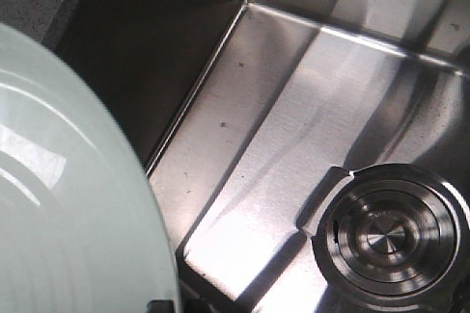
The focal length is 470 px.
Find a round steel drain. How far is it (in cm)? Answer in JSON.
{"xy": [388, 236], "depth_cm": 45.3}
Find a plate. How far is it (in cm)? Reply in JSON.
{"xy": [21, 252], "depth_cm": 15.4}
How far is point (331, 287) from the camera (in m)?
0.471
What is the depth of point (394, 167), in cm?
46.3
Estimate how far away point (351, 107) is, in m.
0.498
